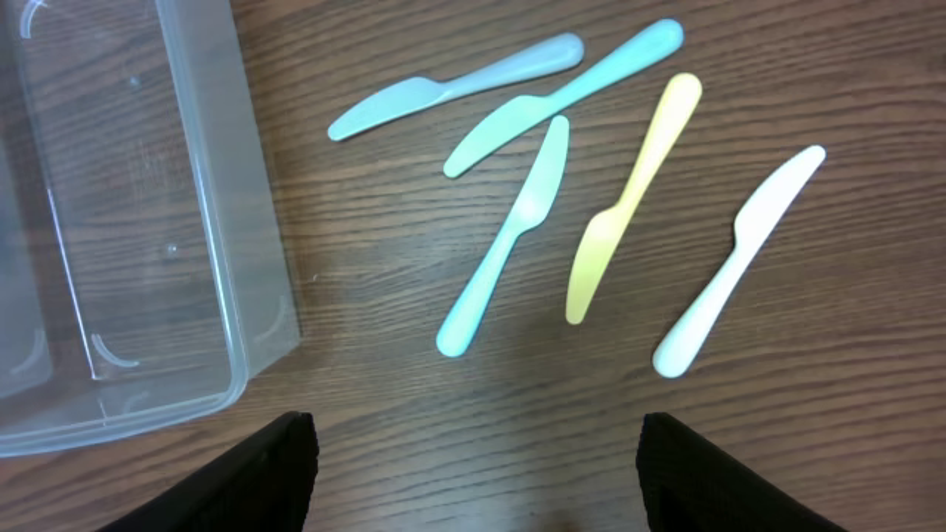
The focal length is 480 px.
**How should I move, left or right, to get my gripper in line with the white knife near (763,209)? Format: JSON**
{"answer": "right"}

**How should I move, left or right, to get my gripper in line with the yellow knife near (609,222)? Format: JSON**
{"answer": "right"}

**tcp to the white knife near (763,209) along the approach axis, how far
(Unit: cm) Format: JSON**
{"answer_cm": 21.8}

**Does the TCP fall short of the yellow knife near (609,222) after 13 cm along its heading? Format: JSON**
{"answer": true}

